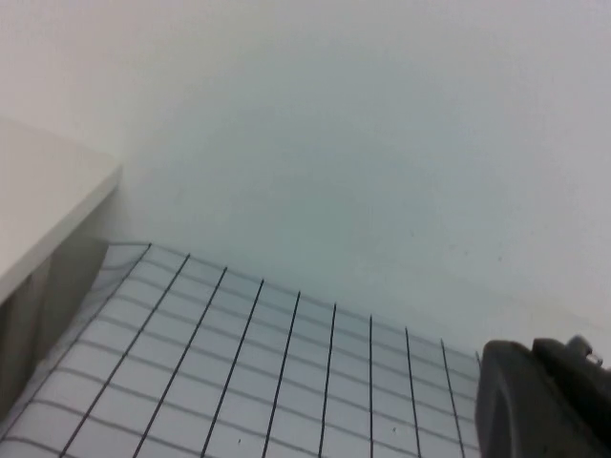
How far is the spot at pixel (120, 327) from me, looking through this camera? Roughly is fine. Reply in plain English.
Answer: It's 0.59 m away.
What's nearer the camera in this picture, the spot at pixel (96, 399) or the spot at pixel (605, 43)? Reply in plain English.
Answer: Closer: the spot at pixel (96, 399)
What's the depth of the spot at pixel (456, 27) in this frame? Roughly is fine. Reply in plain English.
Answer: Estimated at 0.62 m.
